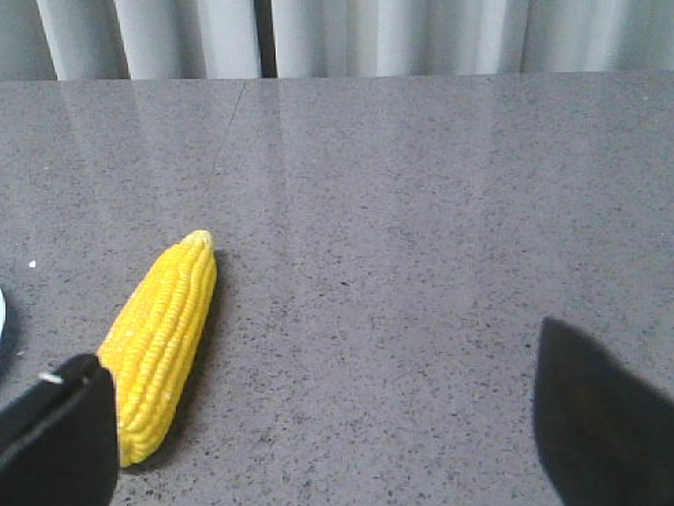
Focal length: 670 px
1. The spot at pixel (491, 333) or the spot at pixel (629, 122), which one's closer?
the spot at pixel (491, 333)
2. The spot at pixel (479, 480) or the spot at pixel (394, 285), which one's closer?
the spot at pixel (479, 480)
3. The spot at pixel (298, 0) or the spot at pixel (663, 237), which one's closer?
the spot at pixel (663, 237)
4. camera to the spot at pixel (532, 456) distance pls
(in cm)
36 cm
5. What's the straight distance from the spot at pixel (663, 237) over to the spot at pixel (629, 122)? (in cm)
19 cm
6. Measure the straight-line distance from the spot at pixel (491, 333) to the spot at pixel (532, 456). (in cm)
9 cm
